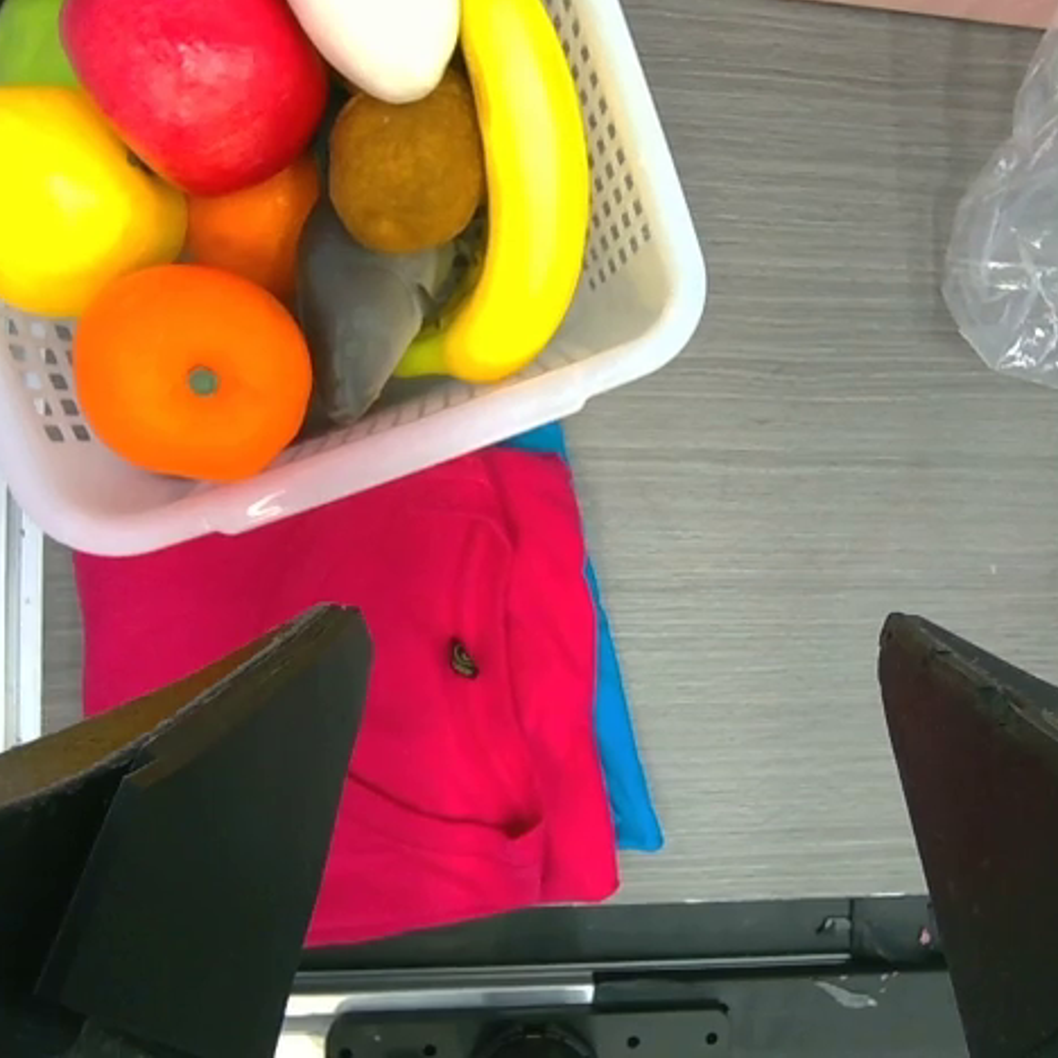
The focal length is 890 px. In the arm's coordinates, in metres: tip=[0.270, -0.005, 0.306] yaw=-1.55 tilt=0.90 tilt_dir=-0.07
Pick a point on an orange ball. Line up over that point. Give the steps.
Orange ball: at (193, 369)
Where the gripper would land: (560, 568)
Offset right in the picture ≈ -0.123 m
Offset up in the picture ≈ 0.069 m
Picture right, in the arm's axes = (cos(yaw), sin(yaw)) = (cos(-1.55), sin(-1.55)) = (0.021, -1.000)
Picture up, in the arm's axes = (-sin(yaw), cos(yaw)) = (1.000, 0.021)
Move = offset right × picture right + offset up × picture up = -0.123 × (0.021, -1.000) + 0.069 × (1.000, 0.021) = (0.066, 0.124) m
Target = tip + move = (0.270, -0.005) + (0.066, 0.124) = (0.336, 0.119) m
Distance to move = √(0.066² + 0.124²) = 0.140 m
Lined up already (within 0.02 m)? 0.140 ≥ 0.02, so no
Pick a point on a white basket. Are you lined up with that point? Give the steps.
White basket: at (665, 290)
Where the gripper would land: (560, 568)
Offset right in the picture ≈ 0.037 m
Offset up in the picture ≈ 0.108 m
Picture right, in the arm's axes = (cos(yaw), sin(yaw)) = (cos(-1.55), sin(-1.55)) = (0.021, -1.000)
Picture up, in the arm's axes = (-sin(yaw), cos(yaw)) = (1.000, 0.021)
Move = offset right × picture right + offset up × picture up = 0.037 × (0.021, -1.000) + 0.108 × (1.000, 0.021) = (0.109, -0.035) m
Target = tip + move = (0.270, -0.005) + (0.109, -0.035) = (0.379, -0.040) m
Distance to move = √(0.109² + (-0.035)²) = 0.114 m
Lined up (within 0.02 m)? 0.114 ≥ 0.02, so no
